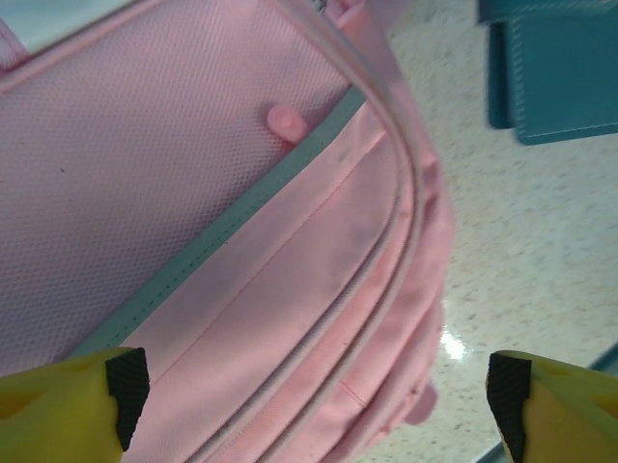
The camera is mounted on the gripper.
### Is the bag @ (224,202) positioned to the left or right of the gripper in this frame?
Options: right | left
left

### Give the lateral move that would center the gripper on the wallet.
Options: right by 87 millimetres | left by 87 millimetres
right by 87 millimetres

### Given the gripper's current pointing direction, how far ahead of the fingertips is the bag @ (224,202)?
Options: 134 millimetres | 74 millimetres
74 millimetres

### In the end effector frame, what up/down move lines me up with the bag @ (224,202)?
Up by 14 millimetres.

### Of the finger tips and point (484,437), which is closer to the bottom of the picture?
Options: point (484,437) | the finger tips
point (484,437)

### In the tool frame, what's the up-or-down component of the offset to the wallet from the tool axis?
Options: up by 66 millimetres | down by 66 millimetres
up by 66 millimetres

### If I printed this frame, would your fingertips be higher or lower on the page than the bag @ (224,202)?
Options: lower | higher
lower

